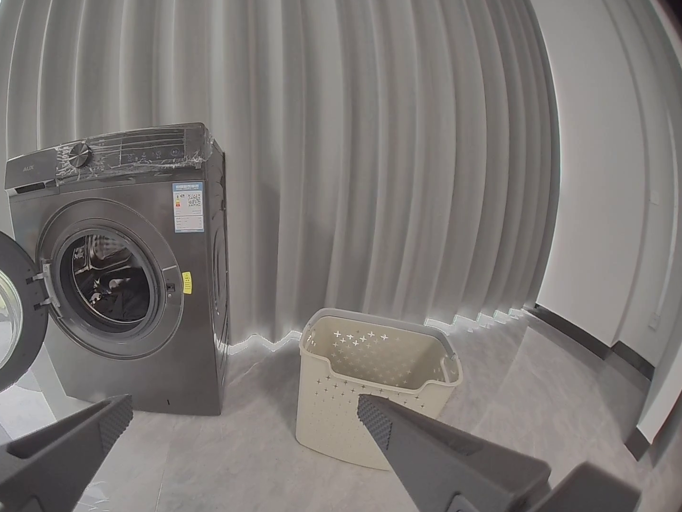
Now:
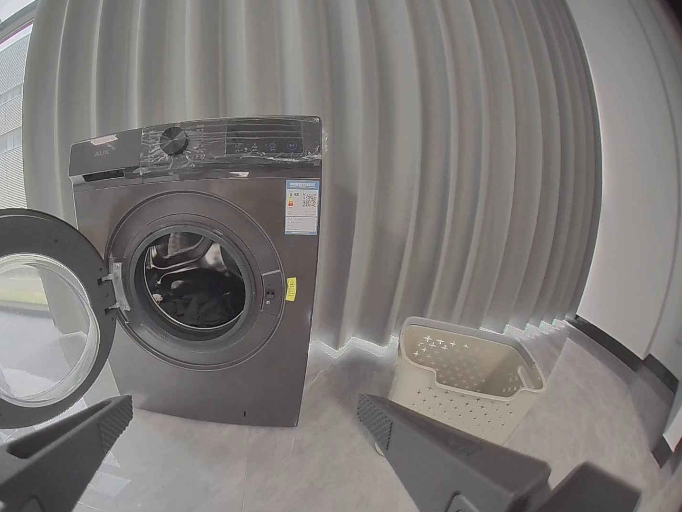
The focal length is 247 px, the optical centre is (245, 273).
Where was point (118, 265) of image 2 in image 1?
[47, 266]
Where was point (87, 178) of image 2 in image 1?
[18, 190]
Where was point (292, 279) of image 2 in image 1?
[186, 273]
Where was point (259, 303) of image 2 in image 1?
[162, 296]
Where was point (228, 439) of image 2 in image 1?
[155, 427]
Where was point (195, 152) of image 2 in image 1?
[96, 164]
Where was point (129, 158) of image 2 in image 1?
[49, 171]
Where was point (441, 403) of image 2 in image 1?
[344, 393]
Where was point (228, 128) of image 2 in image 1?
[123, 140]
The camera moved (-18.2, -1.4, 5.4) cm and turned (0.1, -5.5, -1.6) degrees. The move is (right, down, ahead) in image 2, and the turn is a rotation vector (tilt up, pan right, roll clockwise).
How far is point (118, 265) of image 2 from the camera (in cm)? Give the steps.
In image 1: (47, 266)
Lens distortion: too large to triangulate
Depth ~ 57.4 cm
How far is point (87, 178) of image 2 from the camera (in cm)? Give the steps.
In image 1: (18, 190)
Lens distortion: too large to triangulate
Depth ~ 50.3 cm
